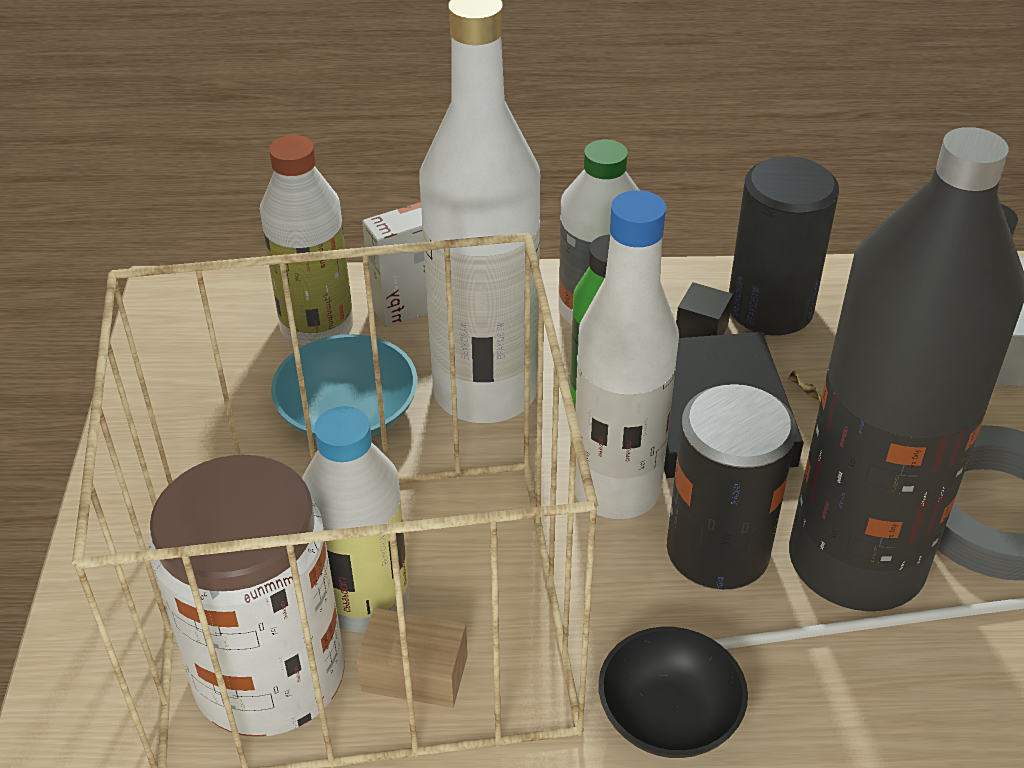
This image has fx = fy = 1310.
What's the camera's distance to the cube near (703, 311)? 37.9 inches
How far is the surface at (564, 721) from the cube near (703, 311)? 13.4 inches
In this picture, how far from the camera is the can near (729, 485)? 29.5 inches
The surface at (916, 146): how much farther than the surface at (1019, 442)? 64.4 inches
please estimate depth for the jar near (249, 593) 25.9 inches
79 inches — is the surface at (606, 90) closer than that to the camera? no
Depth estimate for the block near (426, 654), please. 29.4 inches
